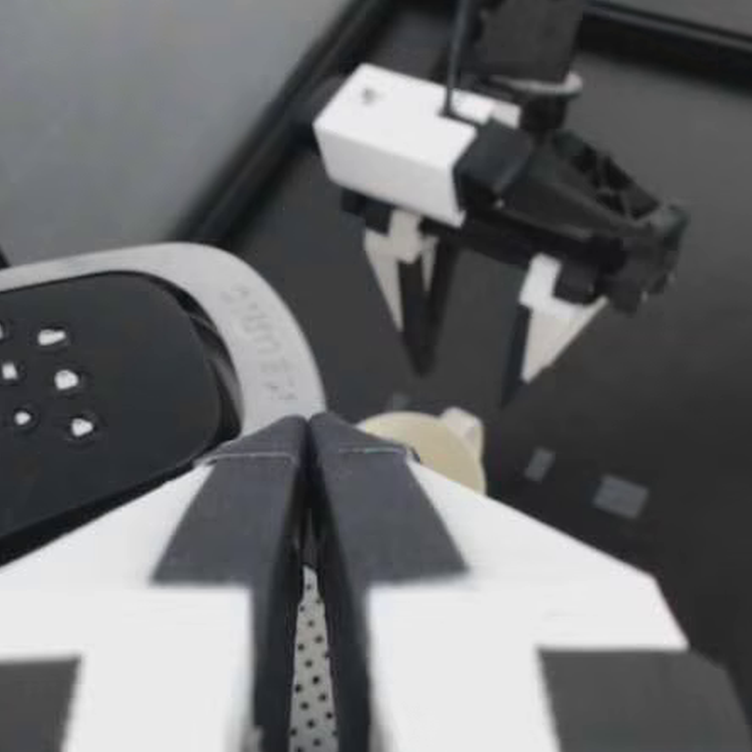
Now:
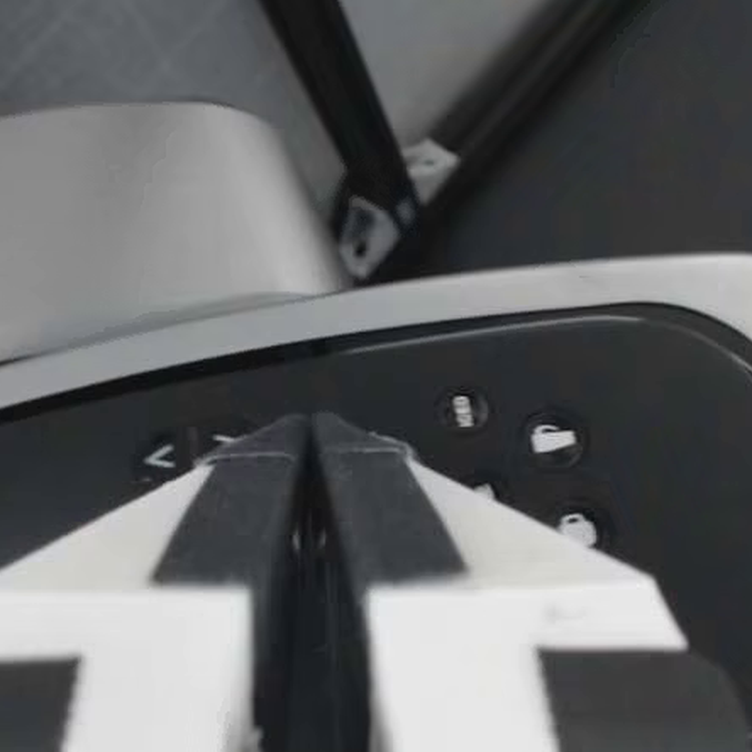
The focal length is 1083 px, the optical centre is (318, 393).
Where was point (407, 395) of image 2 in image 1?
out of view
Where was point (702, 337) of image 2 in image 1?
[141, 284]
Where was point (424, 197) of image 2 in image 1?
hidden
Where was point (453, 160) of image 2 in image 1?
hidden
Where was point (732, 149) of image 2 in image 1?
[316, 322]
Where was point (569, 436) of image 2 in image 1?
[60, 338]
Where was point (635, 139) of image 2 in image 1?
hidden
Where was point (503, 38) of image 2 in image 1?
hidden
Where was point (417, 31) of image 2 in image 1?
[56, 251]
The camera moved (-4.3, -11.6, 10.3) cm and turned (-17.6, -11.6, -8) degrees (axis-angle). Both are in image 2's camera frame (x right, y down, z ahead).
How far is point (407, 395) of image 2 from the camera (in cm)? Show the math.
Same point in image 1: out of view, so can't triangulate
Depth ~ 18.4 cm
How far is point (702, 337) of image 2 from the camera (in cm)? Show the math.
Same point in image 1: (141, 284)
Lens distortion: small
Without the rotation = (141, 284) rotated by (17.6, 11.6, 8) degrees = (400, -81)
Parallax in y = -81 - 337 = -418 px
Pixels from centre = -81 - 393 = -474 px
Depth = (focal length * move down - pixels from centre * move ahead) / parallax = (1083 * (-11.6) - (-474) * 10.3) / (-418) = (-12562.8 - (-4882.2)) / (-418) = -7680.6 / (-418) = 18.4 cm
